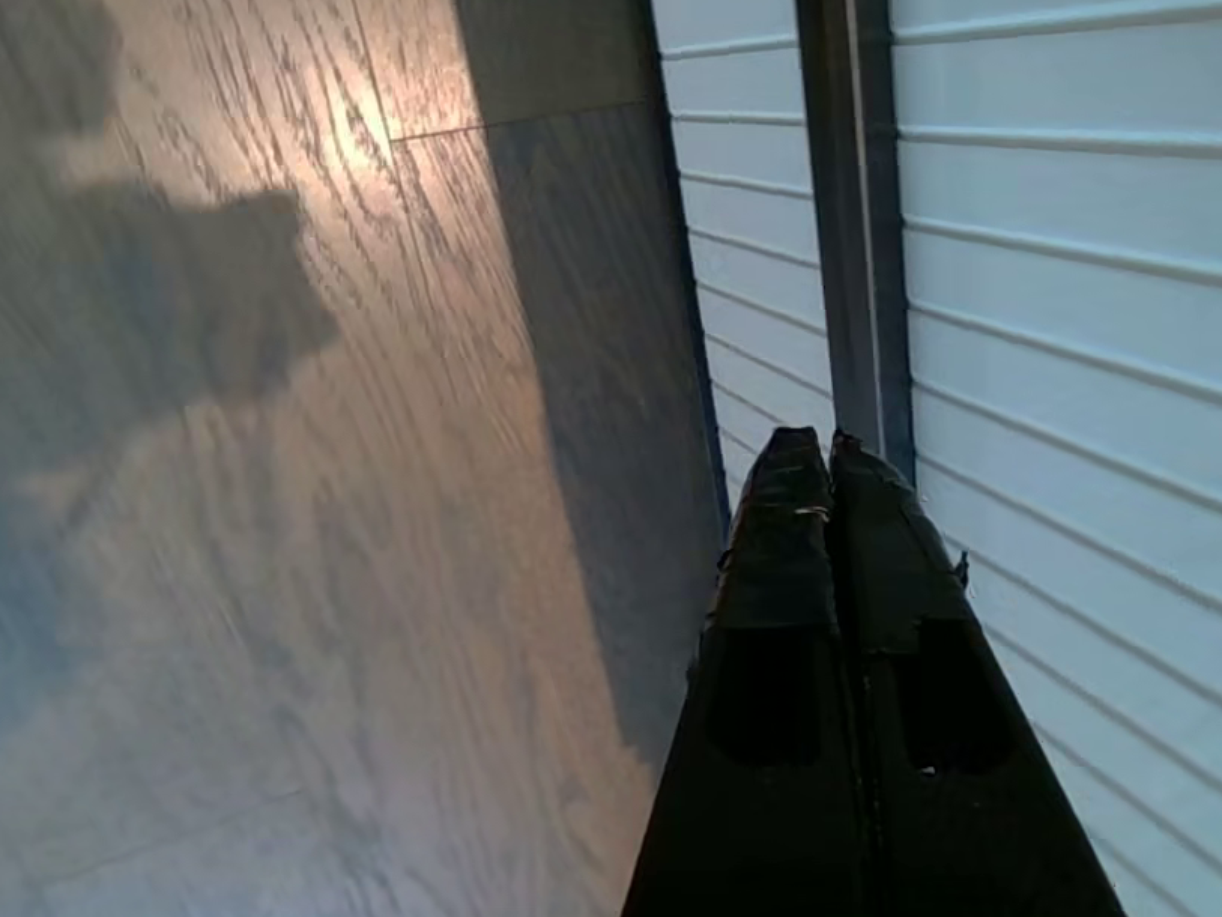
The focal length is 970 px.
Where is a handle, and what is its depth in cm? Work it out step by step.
Position in the image: (852, 200)
Endpoints: (818, 231), (904, 225)
Span in the image = √((904 − 818)² + (231 − 225)²) = 86 px
Actual span ≈ 2.3 cm
Distance from the camera = focal length × actual span ÷ span in the image = 970 × 2.3 ÷ 86 = 25.9 cm
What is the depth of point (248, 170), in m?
0.410
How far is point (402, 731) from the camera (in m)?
0.533
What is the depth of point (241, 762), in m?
0.500
